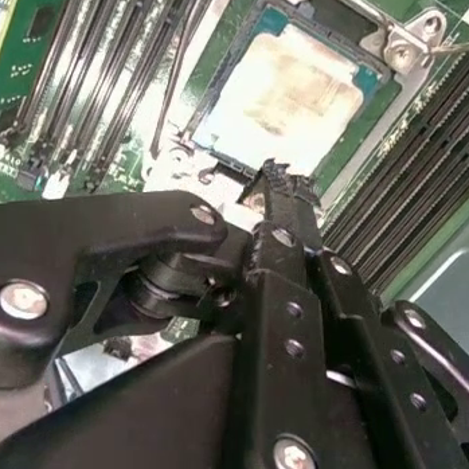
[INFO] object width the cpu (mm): 43
